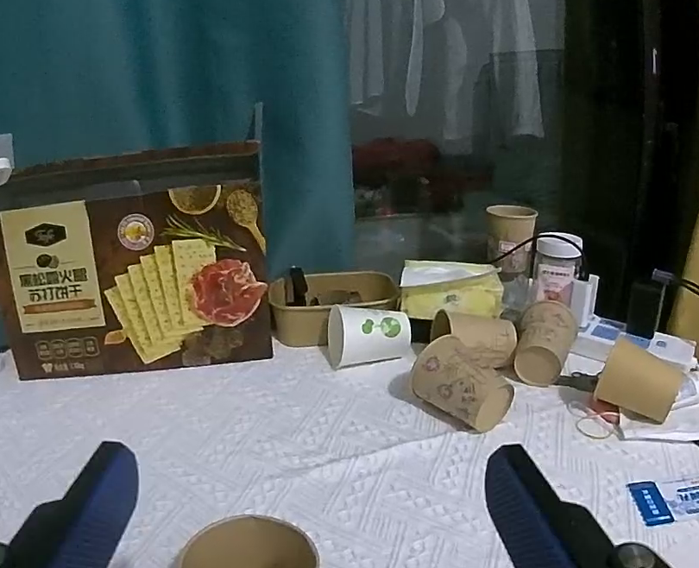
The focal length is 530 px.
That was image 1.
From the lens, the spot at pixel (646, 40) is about 921 millimeters away.
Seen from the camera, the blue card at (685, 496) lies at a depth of 360 millimeters.
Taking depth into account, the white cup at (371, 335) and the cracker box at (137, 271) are 270 millimeters apart.
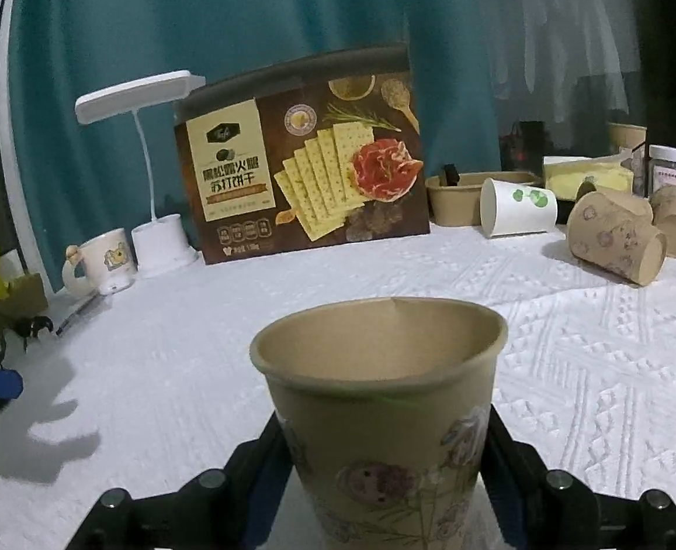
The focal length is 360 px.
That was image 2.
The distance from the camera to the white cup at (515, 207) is 363 millimeters.
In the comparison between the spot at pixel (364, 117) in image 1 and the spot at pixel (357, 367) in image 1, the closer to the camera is the spot at pixel (357, 367) in image 1.
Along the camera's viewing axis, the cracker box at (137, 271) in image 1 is 557 millimeters out.
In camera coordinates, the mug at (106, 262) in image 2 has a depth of 502 millimeters.
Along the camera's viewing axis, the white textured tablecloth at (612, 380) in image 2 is 153 millimeters out.
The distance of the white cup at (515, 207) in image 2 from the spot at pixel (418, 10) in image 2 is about 335 millimeters.
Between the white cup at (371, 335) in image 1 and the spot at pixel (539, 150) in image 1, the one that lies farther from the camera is the spot at pixel (539, 150) in image 1.
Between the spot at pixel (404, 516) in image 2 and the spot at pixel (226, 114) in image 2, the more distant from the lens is the spot at pixel (226, 114) in image 2.
